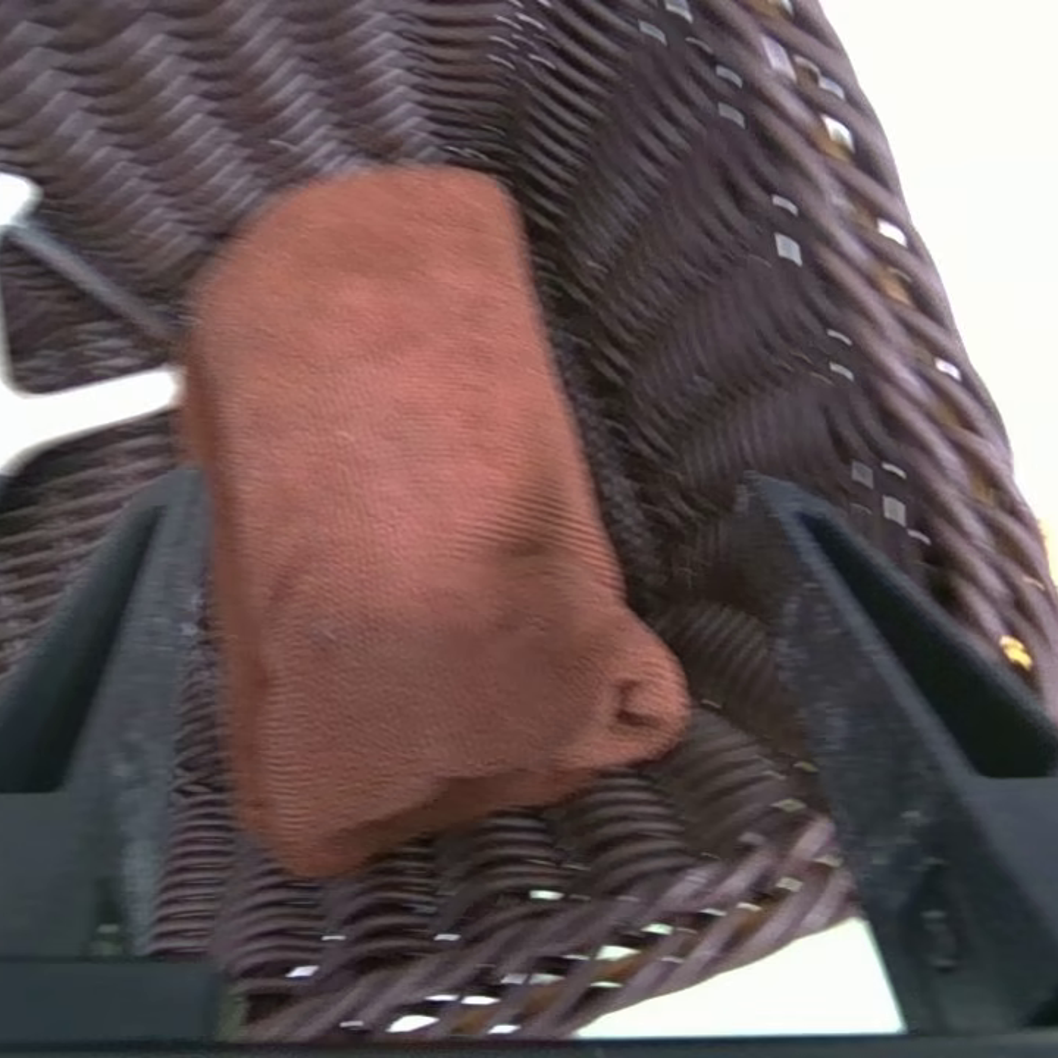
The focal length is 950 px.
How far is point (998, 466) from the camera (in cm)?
13.9
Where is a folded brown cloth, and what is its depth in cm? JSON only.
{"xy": [388, 501], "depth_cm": 16.8}
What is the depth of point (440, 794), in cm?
16.5
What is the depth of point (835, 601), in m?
0.100
